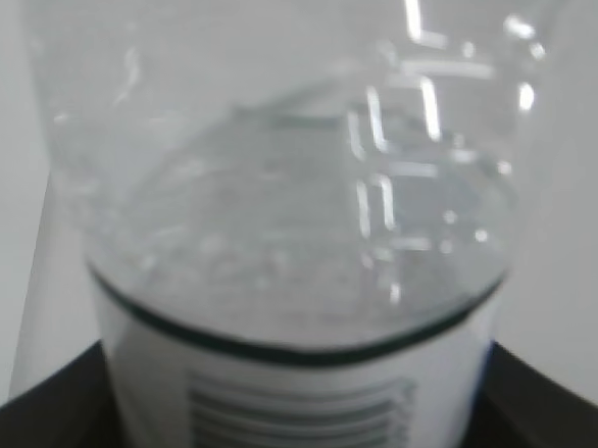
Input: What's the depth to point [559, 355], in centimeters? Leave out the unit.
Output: 31.9
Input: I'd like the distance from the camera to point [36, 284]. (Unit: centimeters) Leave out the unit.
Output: 49.5
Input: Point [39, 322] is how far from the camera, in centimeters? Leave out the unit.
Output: 50.0
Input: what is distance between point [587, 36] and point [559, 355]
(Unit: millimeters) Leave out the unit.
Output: 242
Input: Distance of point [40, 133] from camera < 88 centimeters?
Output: yes
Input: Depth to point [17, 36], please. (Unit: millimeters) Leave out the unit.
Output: 485
